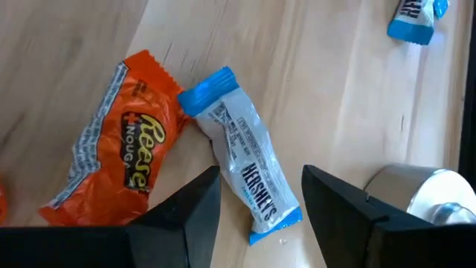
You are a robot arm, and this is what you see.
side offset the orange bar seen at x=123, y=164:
2.1in to the left
